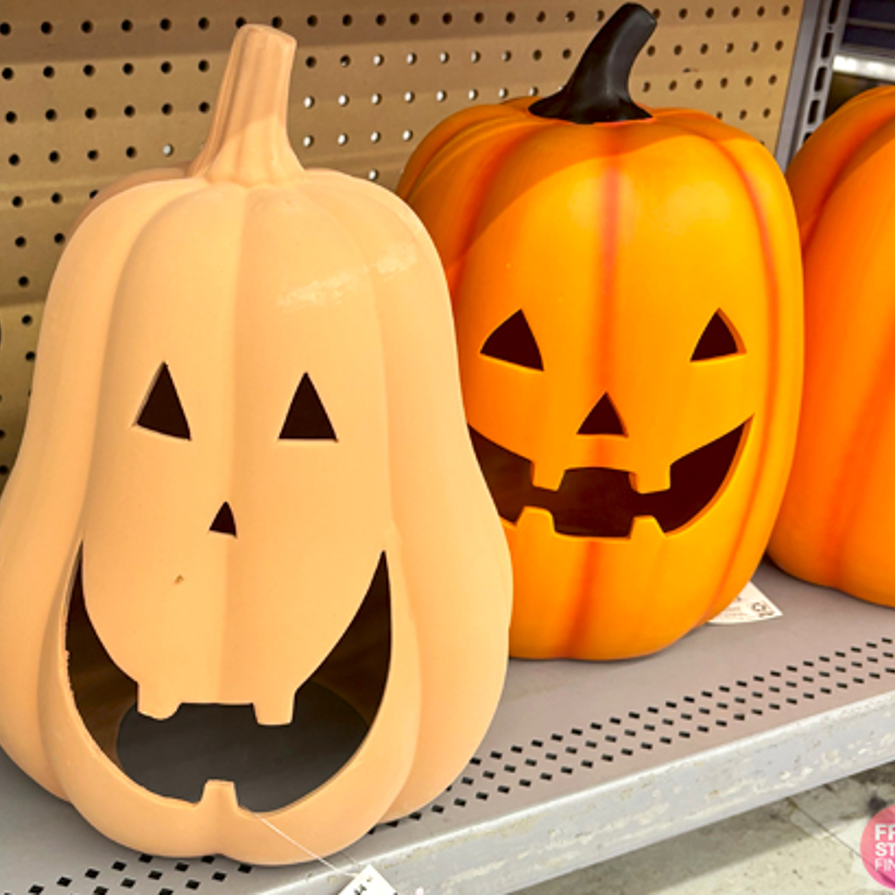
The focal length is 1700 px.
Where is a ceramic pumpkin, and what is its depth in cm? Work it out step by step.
Pixel: (245, 498)
Endpoints: (232, 852), (258, 27)
Span in pixels = √((258 - 232)² + (852 - 27)²) = 825 px
Actual span ≈ 36.2 cm
Distance from the camera = focal length · actual span / span in pixels = 1700 · 36.2 / 825 = 74.6 cm
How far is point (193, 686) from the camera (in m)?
0.750
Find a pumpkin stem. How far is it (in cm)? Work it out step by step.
Pixel: (252, 114)
Endpoints: (241, 182), (267, 27)
Span in pixels = √((267 - 241)² + (182 - 27)²) = 157 px
Actual span ≈ 7.0 cm
Distance from the camera = focal length · actual span / span in pixels = 1700 · 7.0 / 157 = 75.8 cm
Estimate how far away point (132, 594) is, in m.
0.739
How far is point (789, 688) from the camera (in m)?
0.914
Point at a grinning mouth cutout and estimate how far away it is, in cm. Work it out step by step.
Pixel: (236, 725)
Endpoints: (88, 725), (380, 703)
Span in pixels = √((380 - 88)² + (725 - 703)²) = 293 px
Actual span ≈ 14.7 cm
Distance from the camera = focal length · actual span / span in pixels = 1700 · 14.7 / 293 = 85.3 cm
